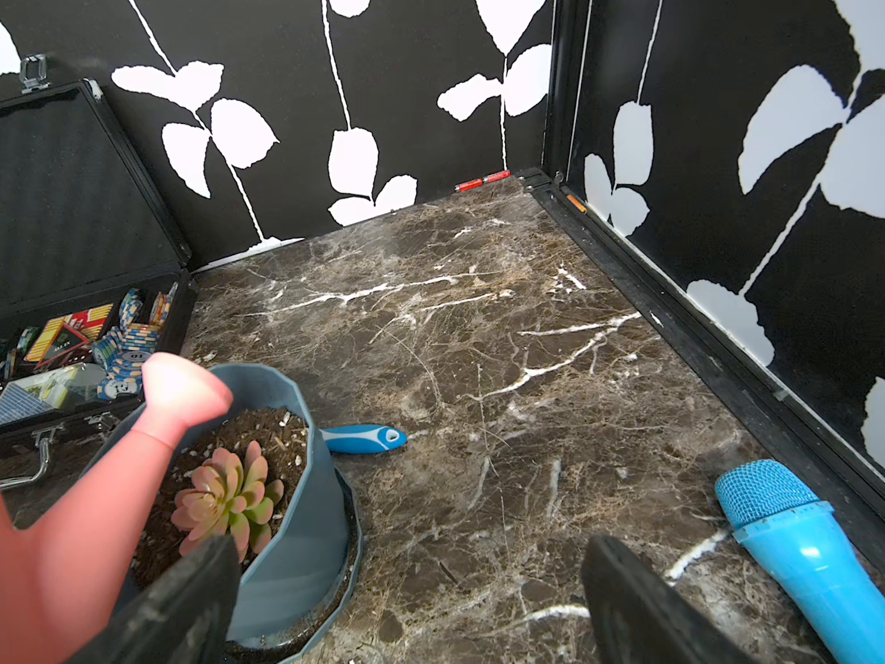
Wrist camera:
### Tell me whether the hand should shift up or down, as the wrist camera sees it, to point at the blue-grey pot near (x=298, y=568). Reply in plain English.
Down from the camera's view.

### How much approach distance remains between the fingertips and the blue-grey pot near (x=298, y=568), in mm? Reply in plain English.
About 63 mm along the axis.

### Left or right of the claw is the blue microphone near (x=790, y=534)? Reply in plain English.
Easy: right.

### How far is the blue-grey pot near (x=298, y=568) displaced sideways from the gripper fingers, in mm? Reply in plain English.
I'd say 56 mm to the left.

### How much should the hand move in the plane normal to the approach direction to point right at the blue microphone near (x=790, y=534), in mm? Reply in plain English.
Move the gripper 209 mm to the right and 96 mm down.

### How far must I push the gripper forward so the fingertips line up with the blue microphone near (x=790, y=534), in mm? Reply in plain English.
About 79 mm, forward only.

